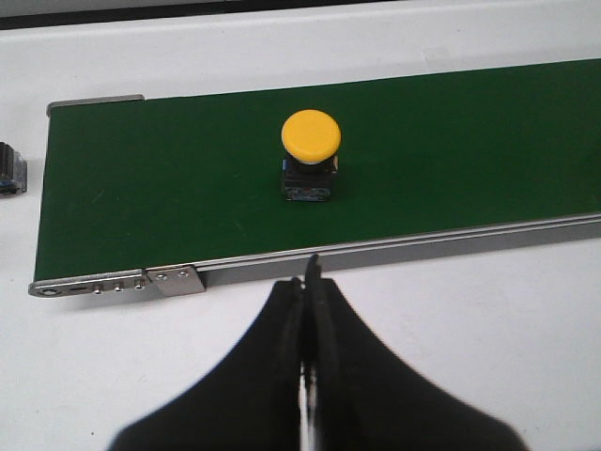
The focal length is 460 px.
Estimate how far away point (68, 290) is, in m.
0.333
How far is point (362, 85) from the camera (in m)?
0.406
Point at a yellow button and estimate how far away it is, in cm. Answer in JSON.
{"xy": [310, 132], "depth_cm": 29.3}
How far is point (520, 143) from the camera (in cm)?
38.7
